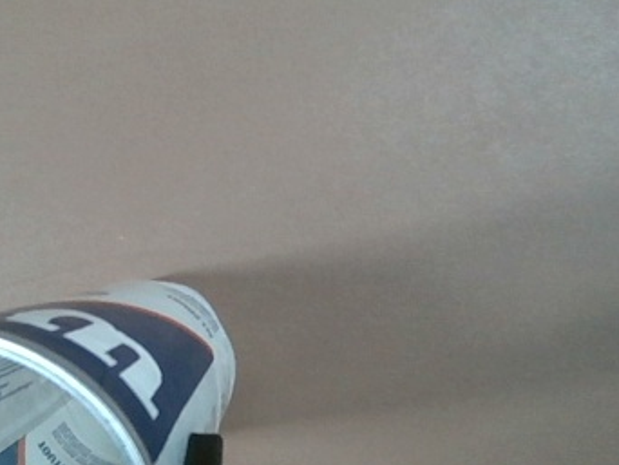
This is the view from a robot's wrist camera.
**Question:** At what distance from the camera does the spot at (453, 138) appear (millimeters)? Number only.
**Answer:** 323

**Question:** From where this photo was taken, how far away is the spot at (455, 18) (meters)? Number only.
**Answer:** 0.325

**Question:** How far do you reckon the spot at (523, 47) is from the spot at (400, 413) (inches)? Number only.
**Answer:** 6.8

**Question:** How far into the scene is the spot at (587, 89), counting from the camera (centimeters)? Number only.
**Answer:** 32.6

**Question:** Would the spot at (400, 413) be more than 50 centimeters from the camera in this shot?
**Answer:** no

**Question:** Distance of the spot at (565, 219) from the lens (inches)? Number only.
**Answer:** 12.8

